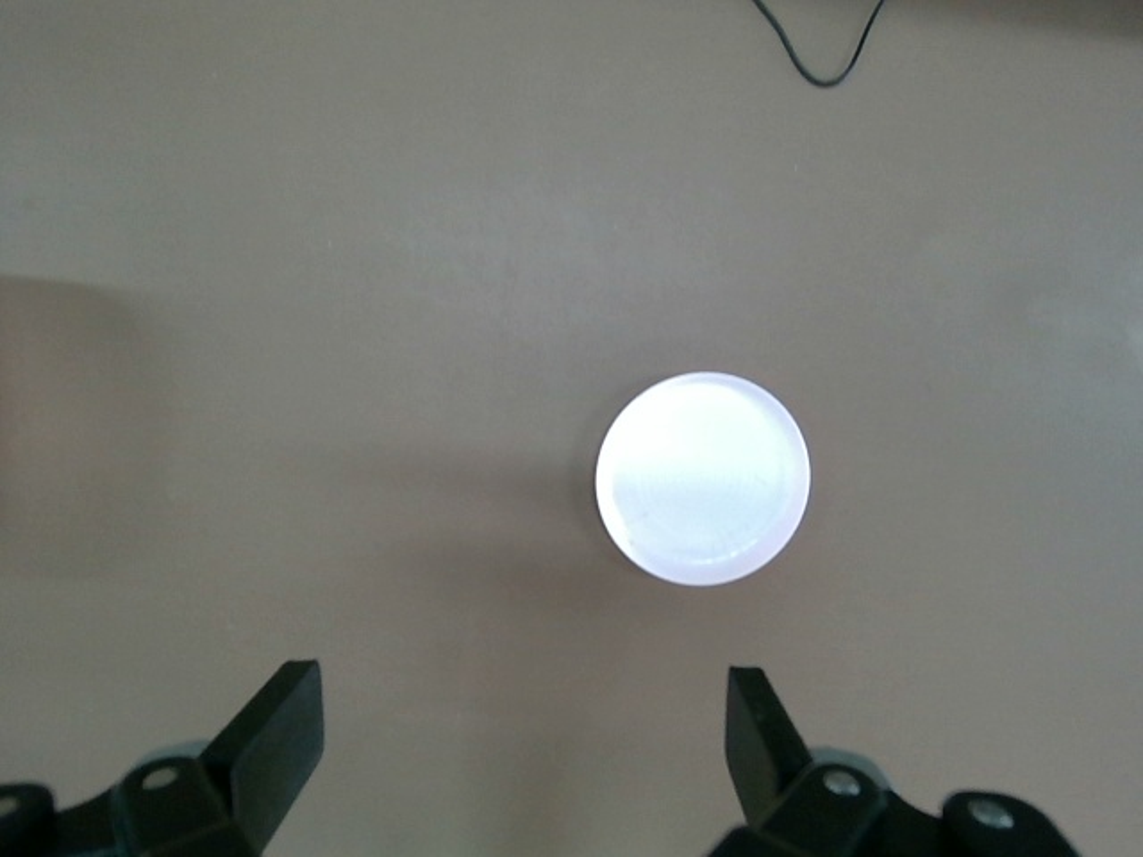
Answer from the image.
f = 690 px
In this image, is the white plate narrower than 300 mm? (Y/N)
Y

